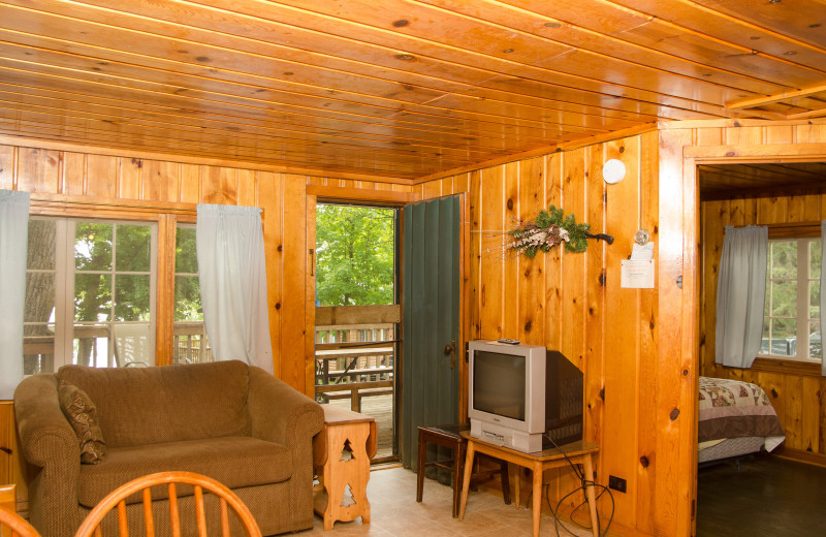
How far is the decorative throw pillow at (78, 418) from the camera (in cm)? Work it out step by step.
Edge pixels: (65, 382), (95, 464)
Real size ≈ 41.5 cm
Apparent size = √((95 − 65)² + (464 − 382)²) = 87 px
Focal length ≈ 690 px
Distance = focal length × real size / apparent size = 690 × 41.5 / 87 = 329.1 cm
